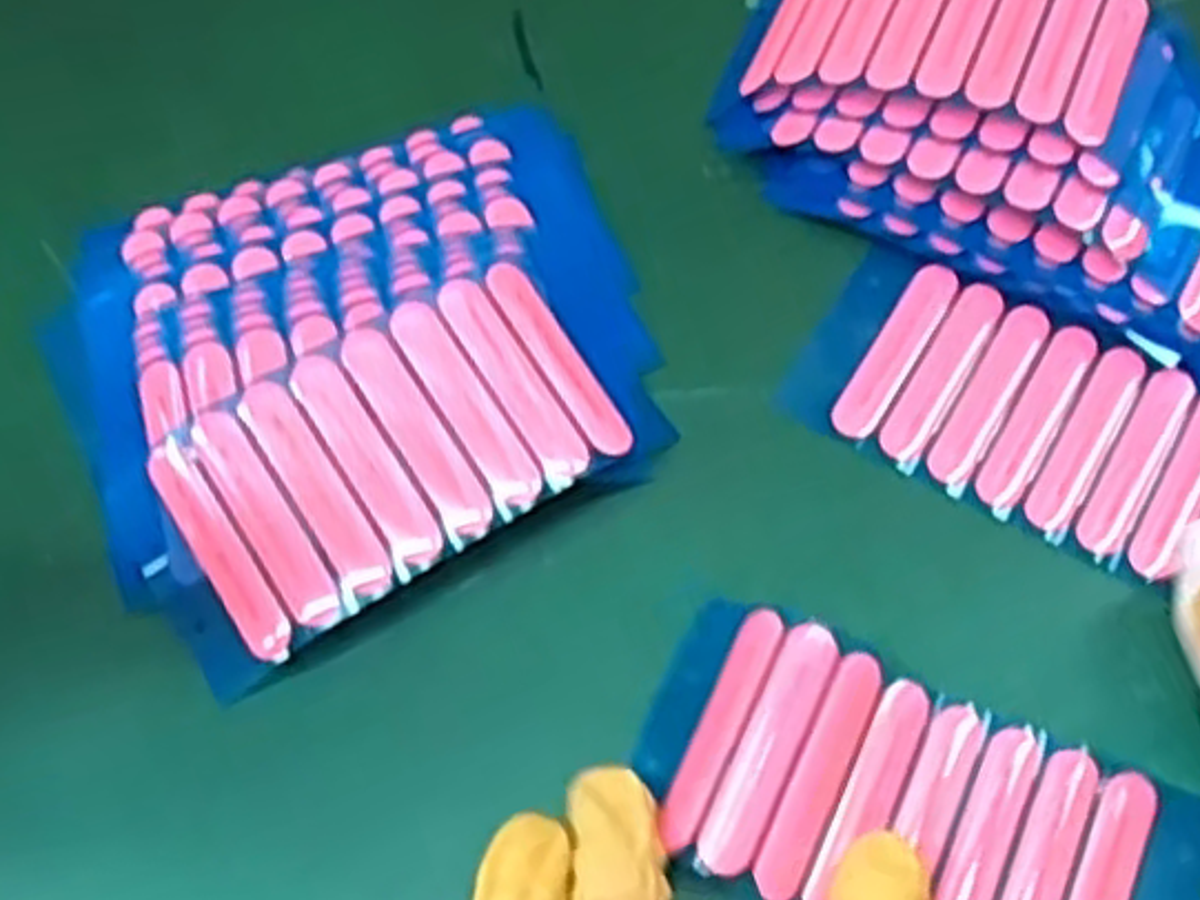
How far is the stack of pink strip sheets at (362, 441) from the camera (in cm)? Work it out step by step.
Edge pixels: (99, 509), (628, 263)
Actual span ≈ 13.1 cm
Apparent span = sqrt((628 - 99)^2 + (509 - 263)^2) = 583 px
Focal length ≈ 1370 px
Distance = focal length * actual span / apparent span = 1370 * 13.1 / 583 = 30.8 cm
